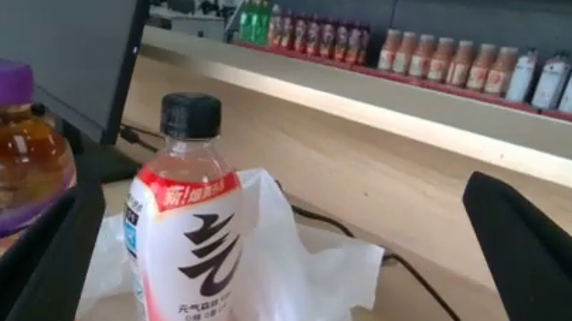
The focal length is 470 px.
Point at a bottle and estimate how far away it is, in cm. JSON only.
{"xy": [186, 198], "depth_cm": 20.0}
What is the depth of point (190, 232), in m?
0.20
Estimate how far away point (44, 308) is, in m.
0.08
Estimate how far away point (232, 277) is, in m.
0.23
